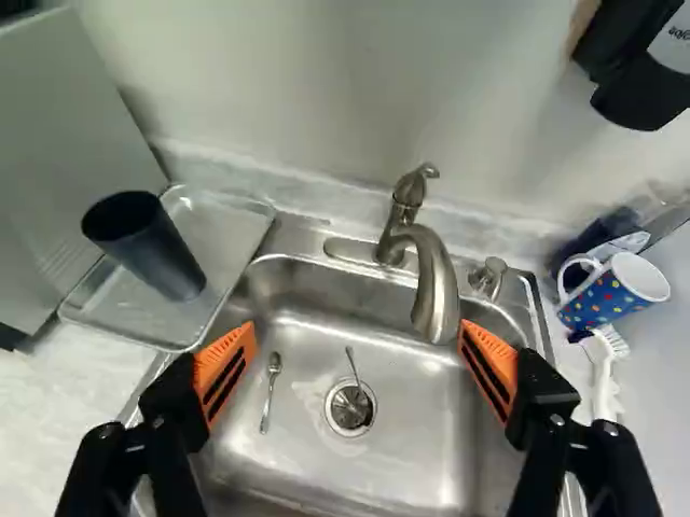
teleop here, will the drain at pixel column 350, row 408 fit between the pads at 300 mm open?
Yep.
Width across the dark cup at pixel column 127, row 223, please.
About 86 mm.
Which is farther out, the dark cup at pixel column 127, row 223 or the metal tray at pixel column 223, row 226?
The metal tray.
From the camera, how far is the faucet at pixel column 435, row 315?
About 264 mm.
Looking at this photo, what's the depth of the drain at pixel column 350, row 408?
About 571 mm.
